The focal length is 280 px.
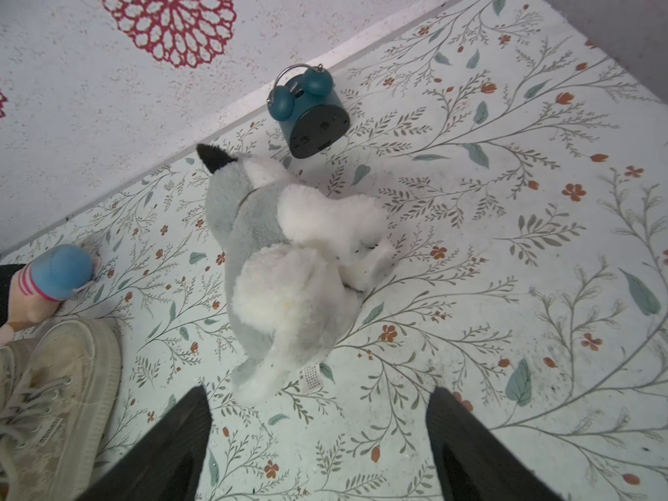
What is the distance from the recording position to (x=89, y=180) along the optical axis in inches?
21.76

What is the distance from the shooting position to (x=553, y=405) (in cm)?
22.1

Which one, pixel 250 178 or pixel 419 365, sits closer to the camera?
pixel 419 365

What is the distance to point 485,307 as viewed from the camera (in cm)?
25.8

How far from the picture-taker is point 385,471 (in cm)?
23.9

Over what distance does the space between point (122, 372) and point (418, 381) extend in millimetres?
383

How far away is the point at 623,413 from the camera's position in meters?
0.208

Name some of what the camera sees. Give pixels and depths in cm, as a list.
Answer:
- mat (529, 260): 26.0 cm

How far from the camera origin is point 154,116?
0.484 metres

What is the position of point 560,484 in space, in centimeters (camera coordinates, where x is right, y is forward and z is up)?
(15.6, 20.5, -15.1)

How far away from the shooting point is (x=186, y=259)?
0.405m

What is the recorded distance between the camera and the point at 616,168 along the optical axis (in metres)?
0.264

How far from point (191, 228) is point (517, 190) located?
42.7cm

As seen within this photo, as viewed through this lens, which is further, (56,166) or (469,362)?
(56,166)

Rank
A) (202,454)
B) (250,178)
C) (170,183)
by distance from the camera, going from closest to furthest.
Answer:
(202,454) < (250,178) < (170,183)

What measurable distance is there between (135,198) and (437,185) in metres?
0.526

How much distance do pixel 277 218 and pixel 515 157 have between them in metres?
0.251

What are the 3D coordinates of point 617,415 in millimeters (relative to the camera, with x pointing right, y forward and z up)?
(197, 208, -107)
